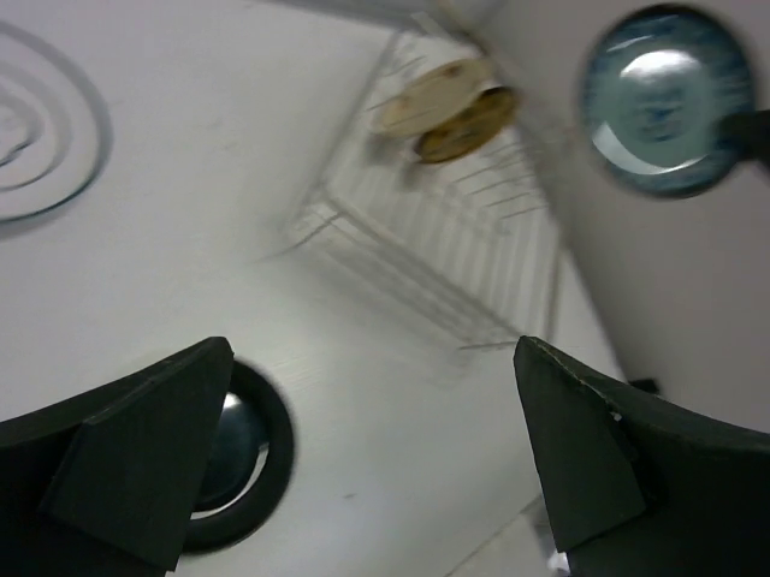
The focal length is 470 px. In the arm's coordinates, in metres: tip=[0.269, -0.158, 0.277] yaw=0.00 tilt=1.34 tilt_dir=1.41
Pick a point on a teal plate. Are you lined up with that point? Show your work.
Teal plate: pixel (667, 72)
Where the gripper would land if it went straight down: (186, 436)
Error right in the image ≈ 0.257 m
Error up in the image ≈ 0.261 m
Image right, in the arm's axes = (cos(yaw), sin(yaw)) = (cos(0.00), sin(0.00)) = (1.000, 0.000)
Image up, in the arm's axes = (-sin(yaw), cos(yaw)) = (0.000, 1.000)
Move = error right × image right + error up × image up = 0.257 × (1.000, 0.000) + 0.261 × (0.000, 1.000) = (0.257, 0.261) m
New position = tip + move = (0.269, -0.158) + (0.257, 0.261) = (0.526, 0.103) m
Distance to move = √(0.257² + 0.261²) = 0.366 m
Lined up (within 0.02 m)? 0.366 ≥ 0.02, so no
